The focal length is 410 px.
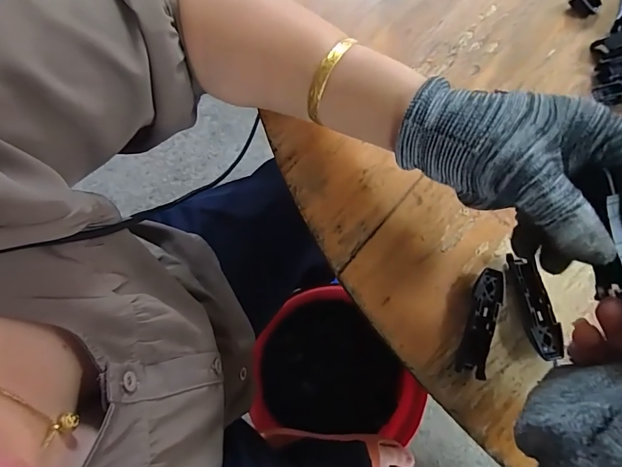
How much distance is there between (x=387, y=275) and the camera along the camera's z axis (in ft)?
0.915

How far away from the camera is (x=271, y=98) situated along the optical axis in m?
0.278

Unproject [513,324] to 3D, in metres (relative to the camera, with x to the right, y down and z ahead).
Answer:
(0.133, 0.060, 0.269)

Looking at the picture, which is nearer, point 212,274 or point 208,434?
point 208,434

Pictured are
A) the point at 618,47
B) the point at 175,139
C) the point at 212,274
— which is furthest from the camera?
the point at 175,139

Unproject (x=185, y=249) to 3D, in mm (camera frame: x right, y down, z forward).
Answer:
(-154, 20, 502)

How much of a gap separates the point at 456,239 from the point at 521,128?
10.8 cm

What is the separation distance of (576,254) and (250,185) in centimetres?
44.0

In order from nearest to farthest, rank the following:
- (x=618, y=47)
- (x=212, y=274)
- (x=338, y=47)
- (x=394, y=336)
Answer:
(x=338, y=47), (x=394, y=336), (x=618, y=47), (x=212, y=274)

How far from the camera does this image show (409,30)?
328mm

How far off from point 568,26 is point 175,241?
1.455ft

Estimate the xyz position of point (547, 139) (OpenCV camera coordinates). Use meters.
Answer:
(0.110, -0.044, 0.191)

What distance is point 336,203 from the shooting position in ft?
0.960

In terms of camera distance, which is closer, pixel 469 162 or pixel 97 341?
pixel 469 162

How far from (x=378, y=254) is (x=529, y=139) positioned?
0.122 meters

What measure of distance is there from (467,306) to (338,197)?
115 millimetres

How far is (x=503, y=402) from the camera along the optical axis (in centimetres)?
25.9

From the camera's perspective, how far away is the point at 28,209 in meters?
0.178

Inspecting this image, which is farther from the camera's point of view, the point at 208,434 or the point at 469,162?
the point at 208,434

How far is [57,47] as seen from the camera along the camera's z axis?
21.6cm

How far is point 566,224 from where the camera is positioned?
188mm

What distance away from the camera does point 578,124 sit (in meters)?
0.192

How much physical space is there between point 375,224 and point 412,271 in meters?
0.041
